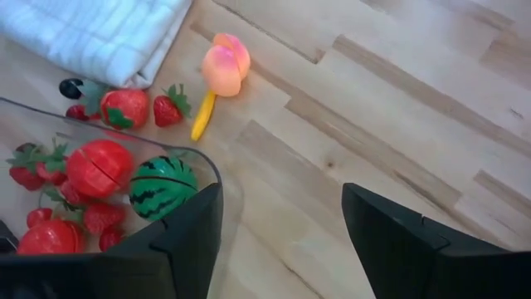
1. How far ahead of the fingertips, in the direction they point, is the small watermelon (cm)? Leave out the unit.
10.7
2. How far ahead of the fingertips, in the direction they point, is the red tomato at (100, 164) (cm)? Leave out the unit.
13.0
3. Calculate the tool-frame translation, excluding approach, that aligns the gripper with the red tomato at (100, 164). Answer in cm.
left 16.2; down 4.5
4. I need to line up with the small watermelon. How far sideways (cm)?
left 9.7
